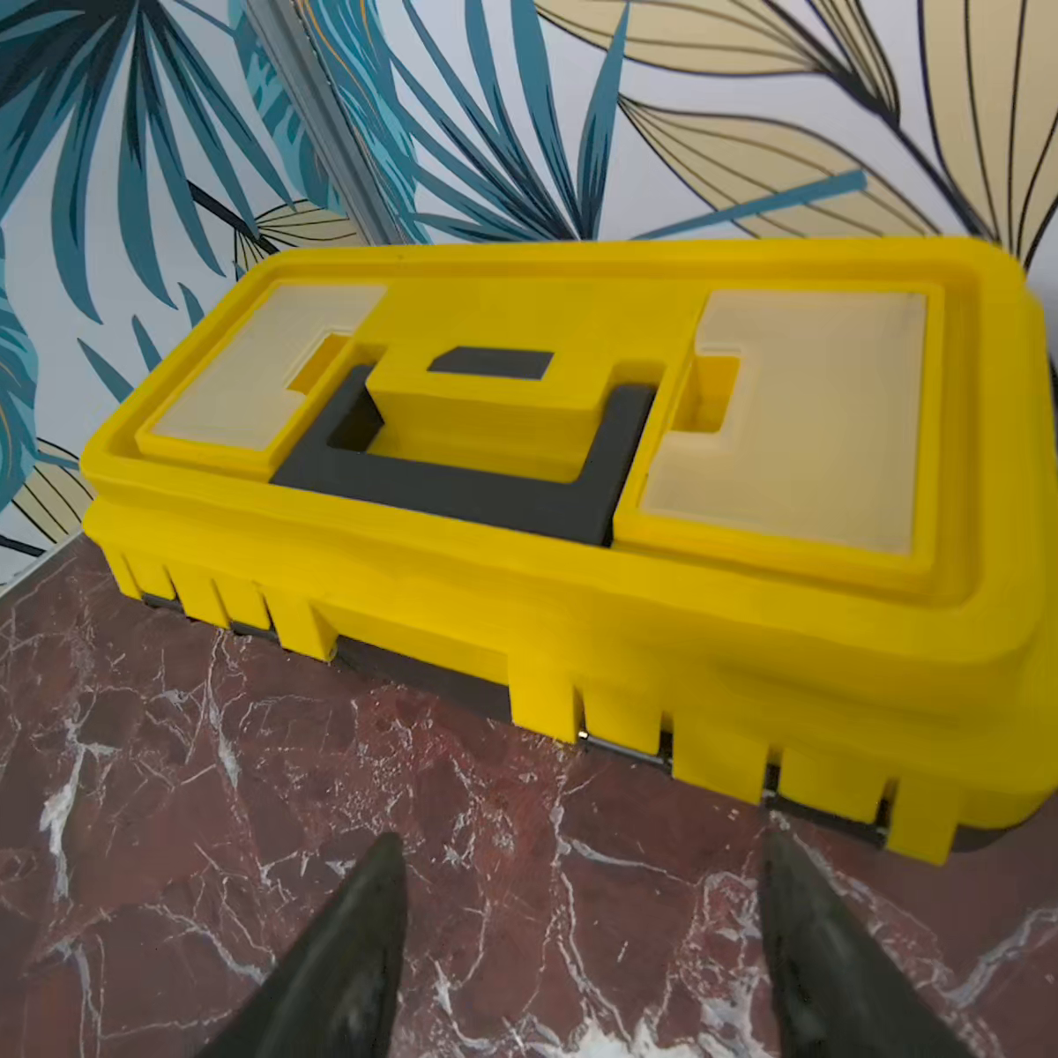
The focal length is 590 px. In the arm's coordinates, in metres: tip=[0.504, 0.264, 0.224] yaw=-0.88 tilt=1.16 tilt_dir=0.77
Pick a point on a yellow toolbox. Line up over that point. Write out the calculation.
Yellow toolbox: at (672, 482)
Spot straight below the gripper: (668, 974)
Offset right in the image ≈ 0.022 m
Offset up in the image ≈ 0.094 m
Image right, in the arm's axes = (cos(yaw), sin(yaw)) = (cos(-0.88), sin(-0.88)) = (0.637, -0.771)
Image up, in the arm's axes = (-sin(yaw), cos(yaw)) = (0.771, 0.637)
Move = offset right × image right + offset up × image up = 0.022 × (0.637, -0.771) + 0.094 × (0.771, 0.637) = (0.086, 0.043) m
Target = tip + move = (0.504, 0.264) + (0.086, 0.043) = (0.590, 0.307) m
Distance to move = √(0.086² + 0.043²) = 0.096 m
Lined up before moving (within 0.02 m)? 0.096 ≥ 0.02, so no
